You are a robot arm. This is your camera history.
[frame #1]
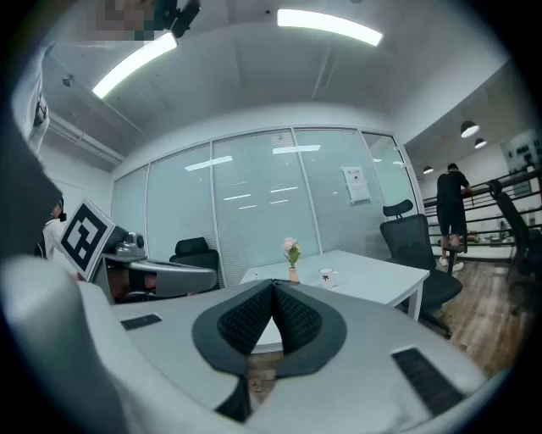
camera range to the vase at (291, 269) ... 0.67 m.
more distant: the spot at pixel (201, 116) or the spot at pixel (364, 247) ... The spot at pixel (201, 116).
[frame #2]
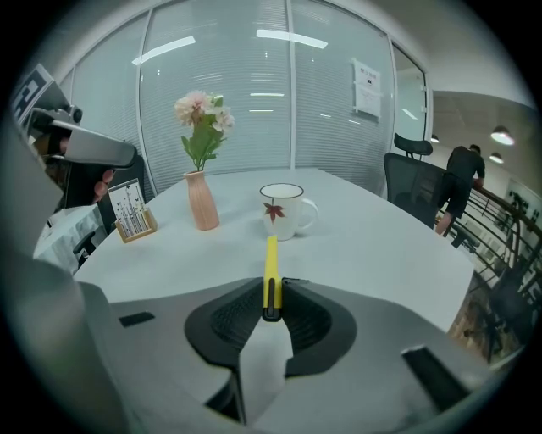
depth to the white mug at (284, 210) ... 0.20 m.
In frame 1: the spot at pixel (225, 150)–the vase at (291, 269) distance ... 1.59 m.
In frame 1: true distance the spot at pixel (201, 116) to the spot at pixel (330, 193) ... 2.31 m.
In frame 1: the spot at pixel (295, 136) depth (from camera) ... 1.55 m.
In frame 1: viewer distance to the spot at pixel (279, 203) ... 1.42 m.
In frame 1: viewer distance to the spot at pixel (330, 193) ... 1.45 m.
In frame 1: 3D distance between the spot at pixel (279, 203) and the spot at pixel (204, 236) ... 0.96 m.
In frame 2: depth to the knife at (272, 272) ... 0.12 m.
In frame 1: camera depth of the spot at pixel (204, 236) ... 1.39 m.
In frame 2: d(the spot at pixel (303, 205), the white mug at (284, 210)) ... 0.20 m.
